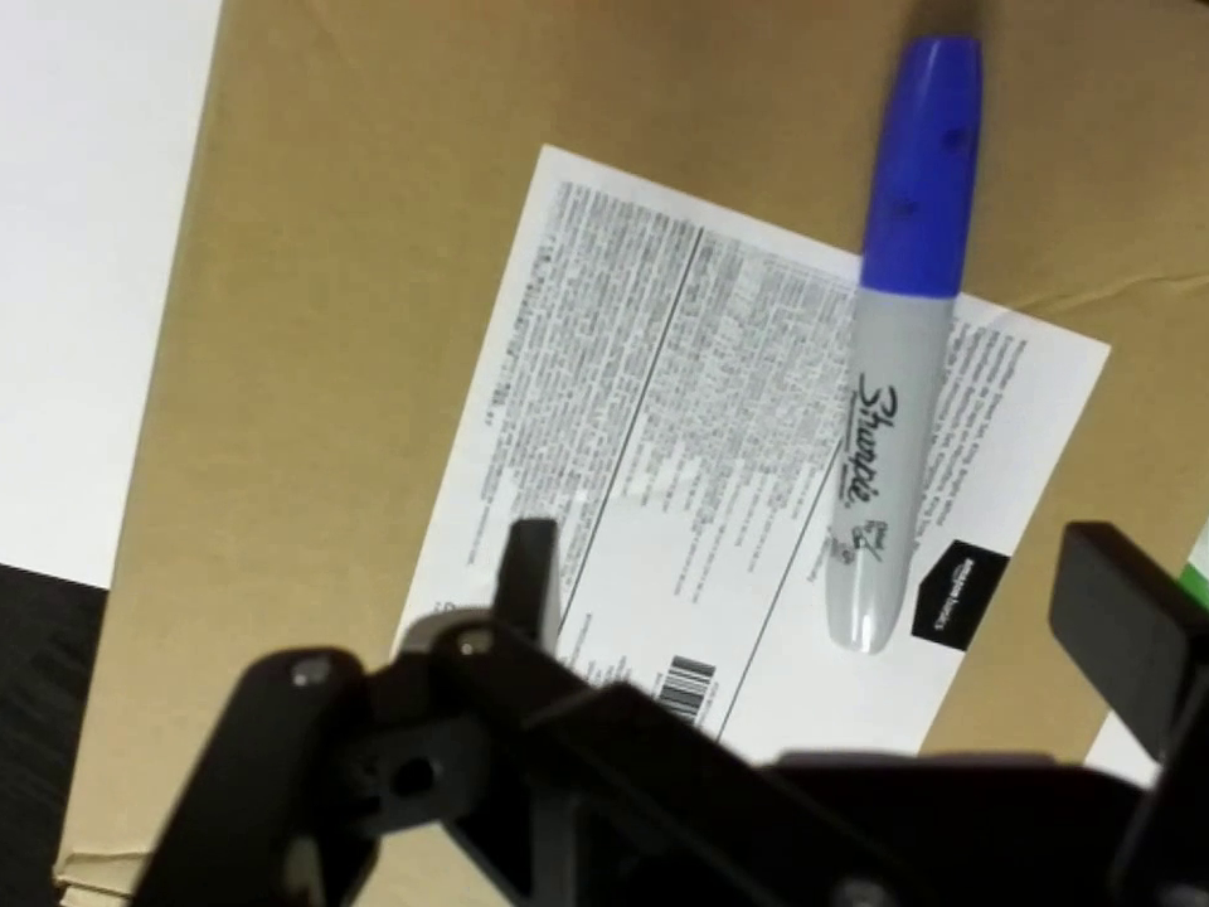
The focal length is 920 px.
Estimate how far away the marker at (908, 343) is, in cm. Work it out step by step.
Real span ≈ 1.9 cm
Edge pixels: (853, 335), (944, 349)
Span in pixels = √((944 − 853)² + (349 − 335)²) = 92 px
Depth = focal length × real span ÷ span in pixels = 920 × 1.9 ÷ 92 = 19.0 cm
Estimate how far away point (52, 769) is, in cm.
105.8
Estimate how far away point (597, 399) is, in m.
0.213
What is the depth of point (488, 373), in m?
0.210
